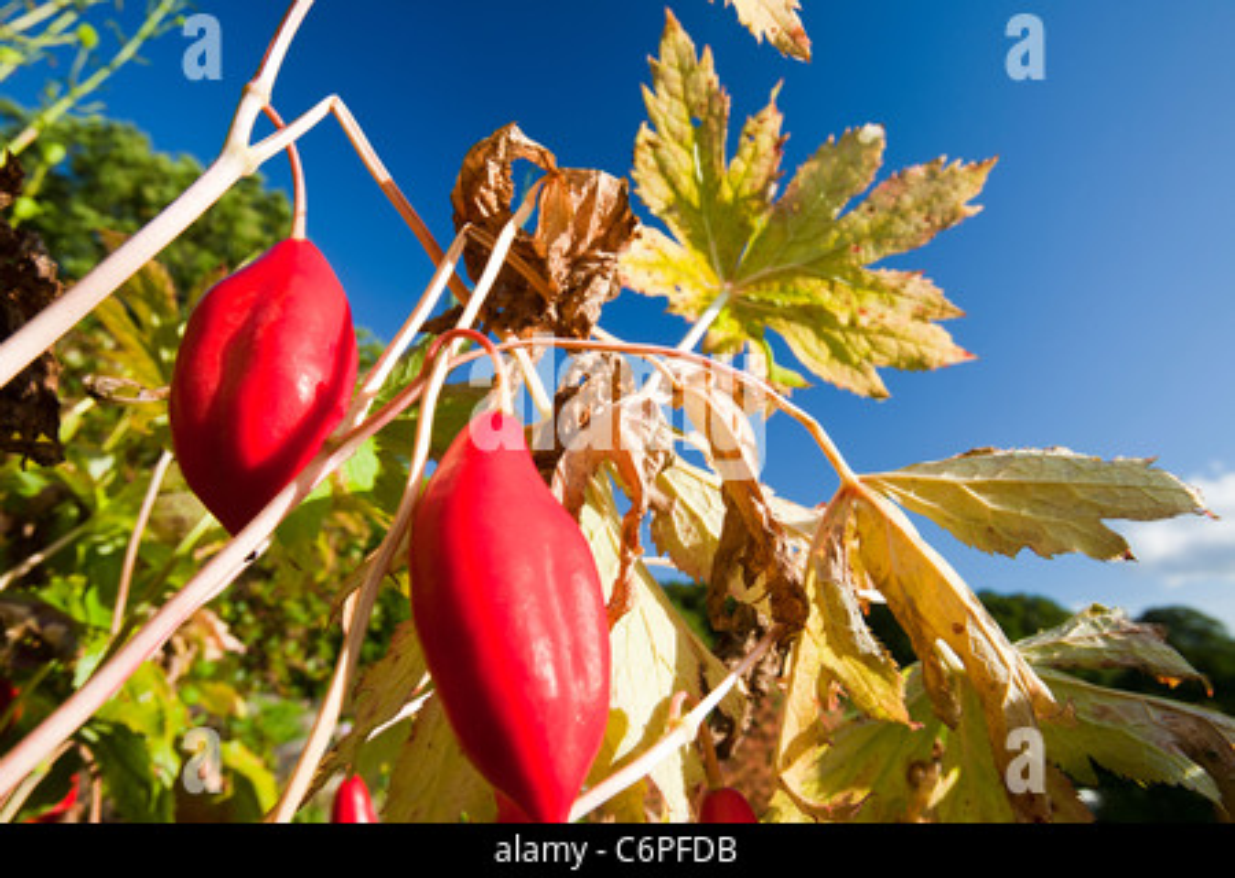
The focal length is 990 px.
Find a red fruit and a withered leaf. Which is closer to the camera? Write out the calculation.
Red fruit: pixel (511, 618), depth ≈ 11.9 cm
Withered leaf: pixel (616, 445), depth ≈ 16.5 cm
Comparison: 11.9 < 16.5
Closer to the camera: red fruit
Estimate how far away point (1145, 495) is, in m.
0.22
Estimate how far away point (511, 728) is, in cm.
11.8
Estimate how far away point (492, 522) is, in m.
0.12
